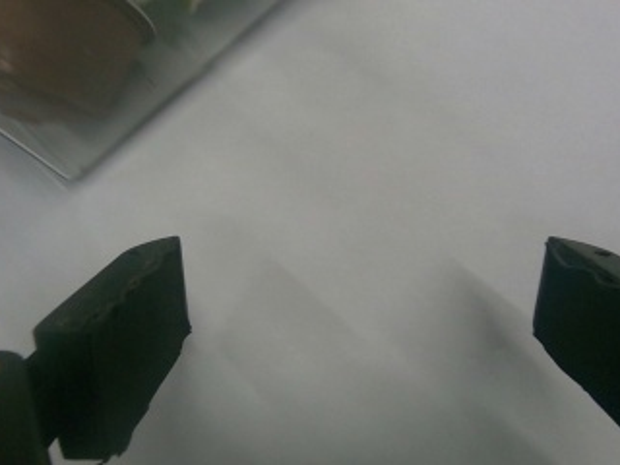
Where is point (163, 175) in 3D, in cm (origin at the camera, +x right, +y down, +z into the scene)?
(-4.4, -1.7, 12.9)

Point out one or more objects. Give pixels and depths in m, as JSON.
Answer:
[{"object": "brown capsule", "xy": [39, 49], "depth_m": 0.100}]

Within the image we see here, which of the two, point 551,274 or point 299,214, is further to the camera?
point 299,214

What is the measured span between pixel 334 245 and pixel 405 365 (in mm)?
37

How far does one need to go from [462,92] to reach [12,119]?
0.429 feet

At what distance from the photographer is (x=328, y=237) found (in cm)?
12.0

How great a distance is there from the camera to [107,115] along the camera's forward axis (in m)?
0.125

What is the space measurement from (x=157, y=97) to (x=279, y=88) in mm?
39

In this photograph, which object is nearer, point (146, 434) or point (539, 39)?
point (146, 434)

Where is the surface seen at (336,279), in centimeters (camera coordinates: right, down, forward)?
(0.7, 1.3, 11.6)

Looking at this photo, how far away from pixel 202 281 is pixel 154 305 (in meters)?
0.037

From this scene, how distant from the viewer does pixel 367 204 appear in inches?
4.87

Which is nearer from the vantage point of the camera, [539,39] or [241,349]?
[241,349]

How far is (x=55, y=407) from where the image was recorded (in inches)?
2.41

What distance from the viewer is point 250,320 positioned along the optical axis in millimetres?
112

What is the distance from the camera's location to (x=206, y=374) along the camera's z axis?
0.107 m

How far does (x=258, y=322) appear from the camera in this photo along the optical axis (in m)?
0.112

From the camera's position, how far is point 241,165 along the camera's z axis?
0.423ft
